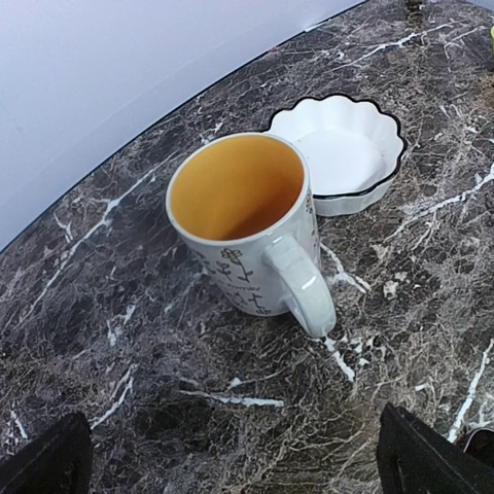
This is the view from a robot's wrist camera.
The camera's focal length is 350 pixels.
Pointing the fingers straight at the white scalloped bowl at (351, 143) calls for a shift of 5 inches right and 2 inches up.
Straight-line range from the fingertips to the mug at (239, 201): 7 inches.
